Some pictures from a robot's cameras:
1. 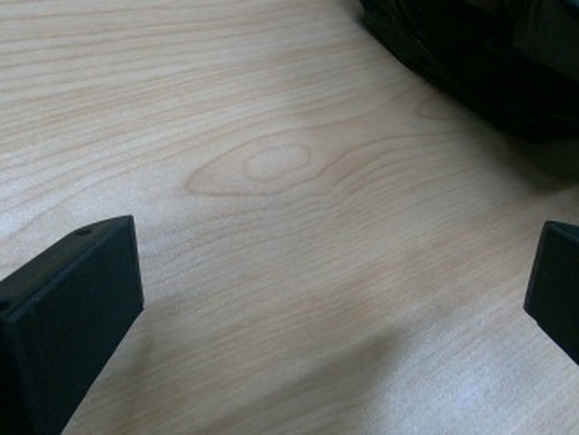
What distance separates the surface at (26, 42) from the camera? About 13.5 centimeters.
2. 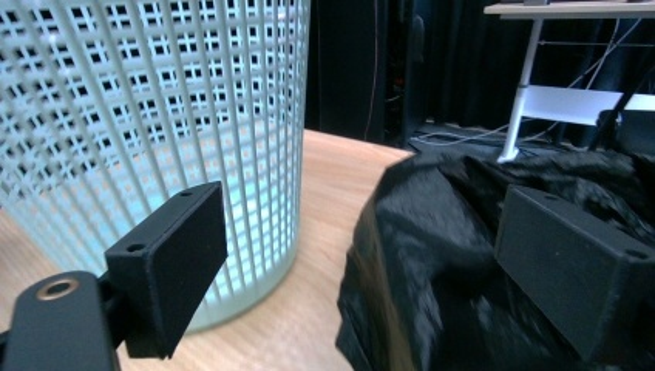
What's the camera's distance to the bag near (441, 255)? About 17.5 centimeters.
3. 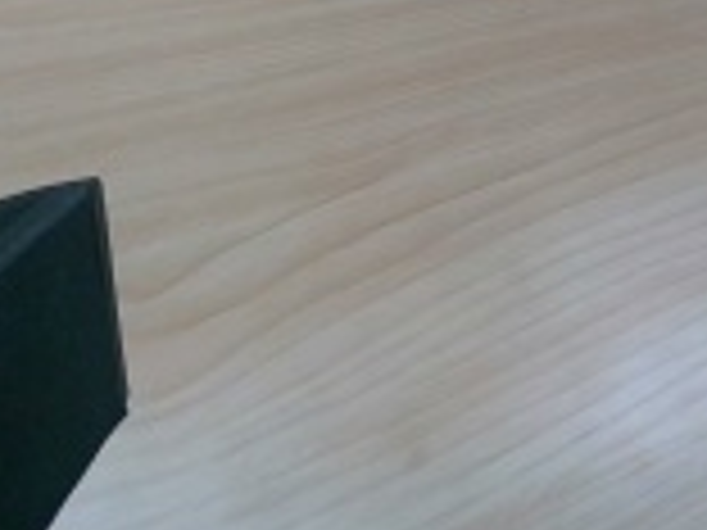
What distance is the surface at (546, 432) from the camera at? About 18.7 centimeters.
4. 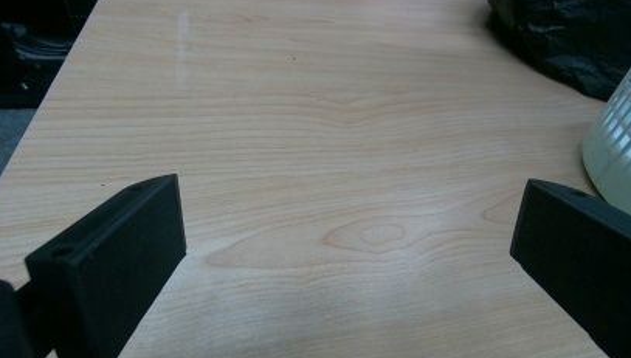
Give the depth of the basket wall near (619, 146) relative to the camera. About 20.7 centimeters.
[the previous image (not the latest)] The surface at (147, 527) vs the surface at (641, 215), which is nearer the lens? The surface at (147, 527).
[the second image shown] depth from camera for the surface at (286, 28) About 17.3 centimeters.
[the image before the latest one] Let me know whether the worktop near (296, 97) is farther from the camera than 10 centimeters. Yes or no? Yes.
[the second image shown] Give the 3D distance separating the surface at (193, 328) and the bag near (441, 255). About 18.4 centimeters.
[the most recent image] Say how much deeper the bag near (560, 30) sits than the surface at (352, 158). About 12.8 centimeters.
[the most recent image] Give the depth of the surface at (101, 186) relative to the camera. About 17.5 centimeters.
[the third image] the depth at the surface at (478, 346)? About 20.1 centimeters.
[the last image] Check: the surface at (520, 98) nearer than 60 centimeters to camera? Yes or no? Yes.
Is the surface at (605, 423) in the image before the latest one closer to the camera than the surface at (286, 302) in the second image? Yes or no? Yes.
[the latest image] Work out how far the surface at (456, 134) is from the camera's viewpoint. About 25.2 centimeters.
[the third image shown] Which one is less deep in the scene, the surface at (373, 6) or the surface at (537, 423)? The surface at (537, 423).
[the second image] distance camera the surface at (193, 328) About 24.4 centimeters.
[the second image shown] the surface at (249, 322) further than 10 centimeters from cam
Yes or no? Yes.
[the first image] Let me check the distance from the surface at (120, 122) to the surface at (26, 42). About 4.5 centimeters.
